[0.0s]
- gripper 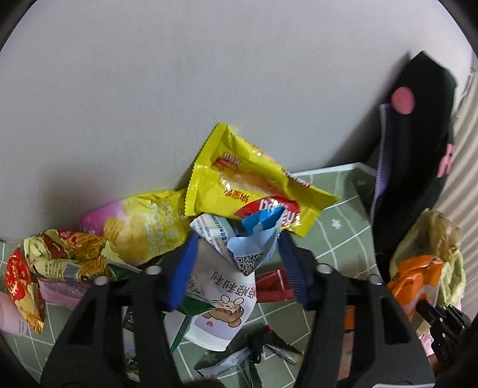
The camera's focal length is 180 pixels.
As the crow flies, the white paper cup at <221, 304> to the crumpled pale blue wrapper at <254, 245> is 0.058 metres.
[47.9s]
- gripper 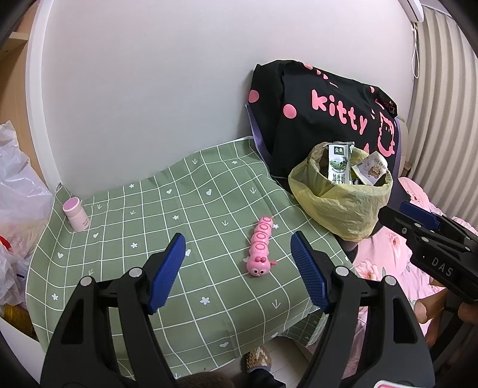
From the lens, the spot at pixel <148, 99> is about 0.349 metres away.
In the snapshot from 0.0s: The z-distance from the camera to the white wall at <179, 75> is 0.091 metres.
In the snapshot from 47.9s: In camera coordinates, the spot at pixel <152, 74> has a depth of 0.319 metres.
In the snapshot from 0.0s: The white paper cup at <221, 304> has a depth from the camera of 0.121 metres.
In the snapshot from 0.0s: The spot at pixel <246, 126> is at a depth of 0.145 metres.
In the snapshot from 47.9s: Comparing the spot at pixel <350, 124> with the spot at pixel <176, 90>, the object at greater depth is the spot at pixel <350, 124>.
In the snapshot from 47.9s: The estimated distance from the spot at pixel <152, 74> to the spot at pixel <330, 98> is 0.469 metres.
